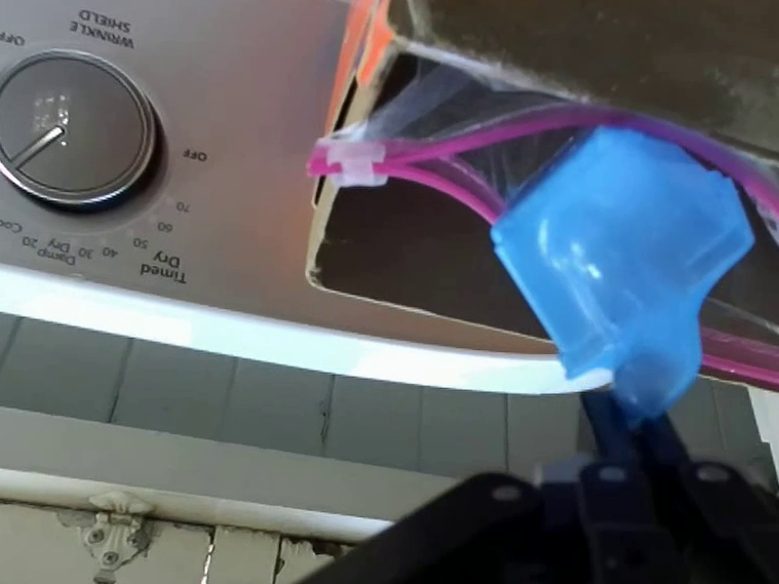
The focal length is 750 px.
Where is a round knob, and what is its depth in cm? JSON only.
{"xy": [68, 114], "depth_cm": 32.7}
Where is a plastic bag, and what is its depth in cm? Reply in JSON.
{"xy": [465, 137], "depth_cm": 19.5}
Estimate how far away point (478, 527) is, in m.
0.111
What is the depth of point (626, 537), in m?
0.102
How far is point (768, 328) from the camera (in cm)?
29.2
